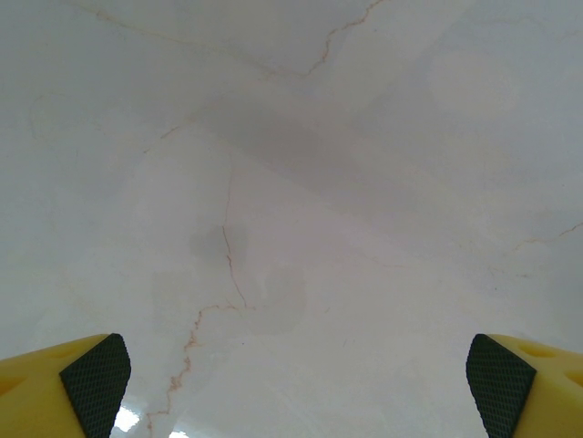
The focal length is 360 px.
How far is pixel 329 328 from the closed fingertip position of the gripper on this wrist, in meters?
0.123

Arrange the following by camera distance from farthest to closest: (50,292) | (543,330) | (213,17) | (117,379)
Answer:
(543,330), (213,17), (50,292), (117,379)

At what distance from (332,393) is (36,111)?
0.227 m

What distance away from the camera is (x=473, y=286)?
9.12 inches

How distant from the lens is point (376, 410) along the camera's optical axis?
214mm

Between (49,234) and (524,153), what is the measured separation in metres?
0.299

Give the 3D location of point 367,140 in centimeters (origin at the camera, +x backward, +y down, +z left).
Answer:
(-22.5, -4.9, -4.7)

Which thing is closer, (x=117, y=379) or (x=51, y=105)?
(x=117, y=379)

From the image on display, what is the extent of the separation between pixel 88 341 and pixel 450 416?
0.223m

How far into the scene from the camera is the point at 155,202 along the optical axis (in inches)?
7.78

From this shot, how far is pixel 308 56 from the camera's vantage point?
0.725 feet

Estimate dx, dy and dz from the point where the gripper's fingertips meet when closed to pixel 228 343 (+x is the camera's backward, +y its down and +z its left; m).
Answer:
(-0.106, 0.035, 0.037)

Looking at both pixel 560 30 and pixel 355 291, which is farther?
pixel 560 30

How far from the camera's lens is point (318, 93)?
0.724ft

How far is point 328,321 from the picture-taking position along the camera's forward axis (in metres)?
0.212

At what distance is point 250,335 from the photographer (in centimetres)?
20.3

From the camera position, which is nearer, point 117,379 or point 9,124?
point 117,379

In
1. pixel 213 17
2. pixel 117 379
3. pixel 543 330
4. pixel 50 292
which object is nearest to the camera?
pixel 117 379

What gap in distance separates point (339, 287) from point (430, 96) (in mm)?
139

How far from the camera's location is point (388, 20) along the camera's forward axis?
0.234 meters

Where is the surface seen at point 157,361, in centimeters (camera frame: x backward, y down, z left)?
(-19.2, 7.7, 7.3)

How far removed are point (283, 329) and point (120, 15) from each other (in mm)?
201

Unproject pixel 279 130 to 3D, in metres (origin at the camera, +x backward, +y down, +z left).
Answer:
(-0.214, -0.053, 0.008)

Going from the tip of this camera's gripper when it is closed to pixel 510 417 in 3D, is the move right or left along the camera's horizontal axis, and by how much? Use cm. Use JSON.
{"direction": "right", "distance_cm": 4.6}

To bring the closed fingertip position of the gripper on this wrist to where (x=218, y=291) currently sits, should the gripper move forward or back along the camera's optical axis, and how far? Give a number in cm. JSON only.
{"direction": "forward", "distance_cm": 10.7}

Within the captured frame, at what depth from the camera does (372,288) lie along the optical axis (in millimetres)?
218

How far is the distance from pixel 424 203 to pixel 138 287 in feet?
0.582
